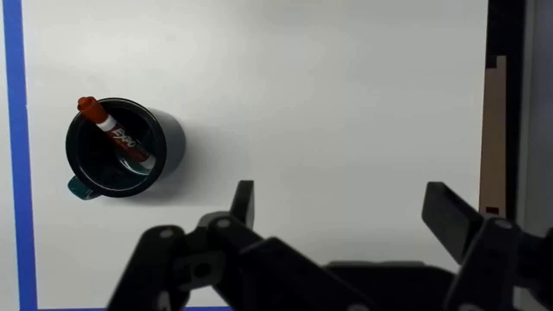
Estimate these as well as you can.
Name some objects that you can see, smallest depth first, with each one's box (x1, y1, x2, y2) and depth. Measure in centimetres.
orange Expo marker: [77, 97, 156, 169], 30.5 cm
dark green mug: [66, 98, 186, 200], 35.5 cm

